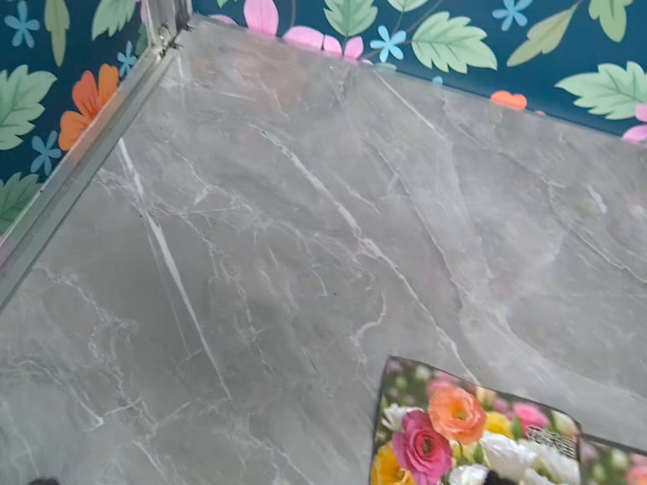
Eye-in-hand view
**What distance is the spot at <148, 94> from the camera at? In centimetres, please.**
approximately 36.7 centimetres

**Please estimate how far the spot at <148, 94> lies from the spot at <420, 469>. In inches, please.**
approximately 13.3 inches

